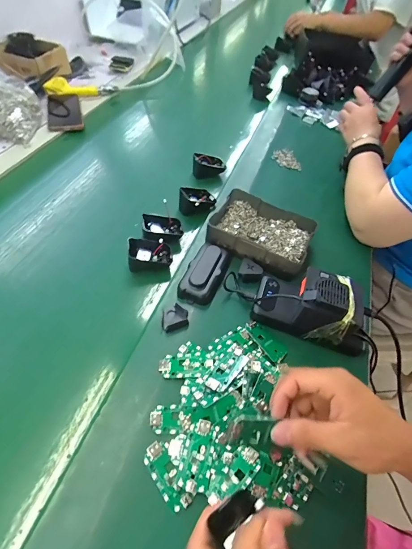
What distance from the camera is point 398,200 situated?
51.3 centimetres

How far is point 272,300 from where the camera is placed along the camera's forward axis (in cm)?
43.2

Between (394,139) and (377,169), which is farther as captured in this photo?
(394,139)

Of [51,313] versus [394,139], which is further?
[394,139]

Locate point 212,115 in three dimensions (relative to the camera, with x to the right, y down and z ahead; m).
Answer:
(0.022, -0.535, 1.078)

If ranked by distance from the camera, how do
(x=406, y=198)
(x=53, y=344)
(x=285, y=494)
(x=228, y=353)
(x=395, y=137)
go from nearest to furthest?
(x=285, y=494)
(x=228, y=353)
(x=406, y=198)
(x=53, y=344)
(x=395, y=137)

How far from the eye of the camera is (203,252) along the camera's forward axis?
1.619 ft

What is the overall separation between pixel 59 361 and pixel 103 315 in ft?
0.411

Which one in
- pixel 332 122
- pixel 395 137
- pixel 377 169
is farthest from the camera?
pixel 332 122

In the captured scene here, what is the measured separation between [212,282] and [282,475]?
0.807 feet

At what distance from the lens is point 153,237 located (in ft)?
1.683

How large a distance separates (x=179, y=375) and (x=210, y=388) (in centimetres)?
4.3

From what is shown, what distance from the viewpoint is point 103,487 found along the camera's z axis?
0.312 m

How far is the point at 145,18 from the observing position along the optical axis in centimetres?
105.3

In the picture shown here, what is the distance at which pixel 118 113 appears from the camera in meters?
0.917

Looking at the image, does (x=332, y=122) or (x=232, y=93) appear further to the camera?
(x=232, y=93)

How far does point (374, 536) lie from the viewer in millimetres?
414

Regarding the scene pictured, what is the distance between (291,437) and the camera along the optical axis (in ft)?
0.908

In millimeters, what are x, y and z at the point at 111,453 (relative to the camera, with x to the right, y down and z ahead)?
(-97, 183, 328)

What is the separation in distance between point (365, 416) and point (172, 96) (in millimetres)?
1133

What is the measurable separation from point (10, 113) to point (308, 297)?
0.705m

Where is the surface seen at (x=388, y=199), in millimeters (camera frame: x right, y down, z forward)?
(298, -121, 521)

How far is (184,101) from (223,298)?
2.944 feet
